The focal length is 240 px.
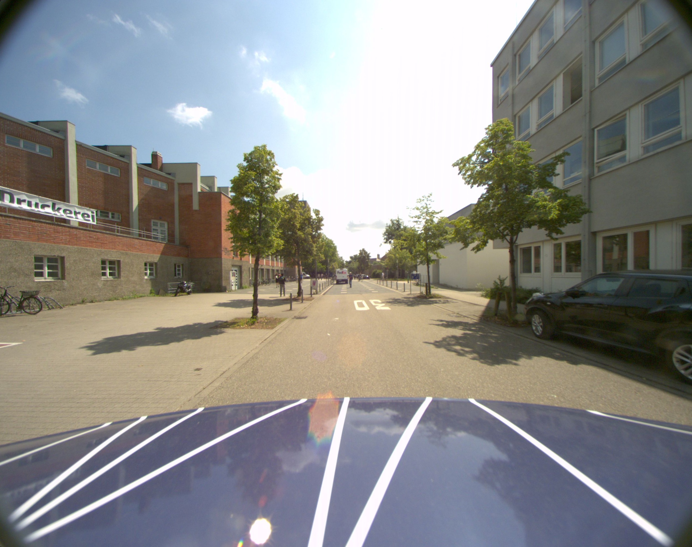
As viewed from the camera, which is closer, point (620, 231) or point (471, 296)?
point (620, 231)

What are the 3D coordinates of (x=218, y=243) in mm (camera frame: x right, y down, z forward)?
(-11517, -2879, 21733)

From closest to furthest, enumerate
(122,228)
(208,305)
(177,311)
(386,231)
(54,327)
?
(54,327), (177,311), (208,305), (122,228), (386,231)

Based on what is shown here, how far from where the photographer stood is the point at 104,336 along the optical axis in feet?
22.5

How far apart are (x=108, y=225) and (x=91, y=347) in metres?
17.1

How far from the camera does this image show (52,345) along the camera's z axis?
601 cm

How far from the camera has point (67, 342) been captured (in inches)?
247

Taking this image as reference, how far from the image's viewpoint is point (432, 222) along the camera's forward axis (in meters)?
14.4

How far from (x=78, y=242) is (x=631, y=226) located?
80.7ft

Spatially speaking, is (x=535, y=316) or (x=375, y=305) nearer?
(x=535, y=316)

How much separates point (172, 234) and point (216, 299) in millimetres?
9537

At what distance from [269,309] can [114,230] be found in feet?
49.6

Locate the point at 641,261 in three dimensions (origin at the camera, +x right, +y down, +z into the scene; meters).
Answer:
(12.47, -0.63, 10.29)

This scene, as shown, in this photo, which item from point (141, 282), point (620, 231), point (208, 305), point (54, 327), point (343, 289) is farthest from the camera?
point (343, 289)

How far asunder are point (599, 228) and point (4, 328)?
21549 millimetres

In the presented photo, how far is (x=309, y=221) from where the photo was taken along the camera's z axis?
50.9 feet

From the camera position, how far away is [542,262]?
12910 millimetres

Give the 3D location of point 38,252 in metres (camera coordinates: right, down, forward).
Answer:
(-14.05, -1.08, 11.04)

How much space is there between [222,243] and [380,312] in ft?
57.4

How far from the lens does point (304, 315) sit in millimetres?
10498

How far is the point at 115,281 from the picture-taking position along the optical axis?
14737 millimetres

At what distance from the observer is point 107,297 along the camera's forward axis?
14234 millimetres

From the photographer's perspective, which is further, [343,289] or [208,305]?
[343,289]
